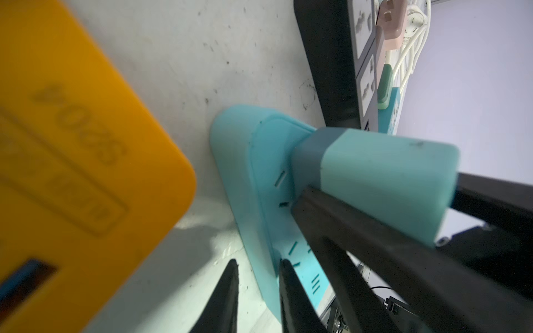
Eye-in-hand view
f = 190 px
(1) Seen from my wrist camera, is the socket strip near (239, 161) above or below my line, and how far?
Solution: 5.6 centimetres up
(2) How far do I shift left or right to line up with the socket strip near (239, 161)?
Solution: 0.8 centimetres left
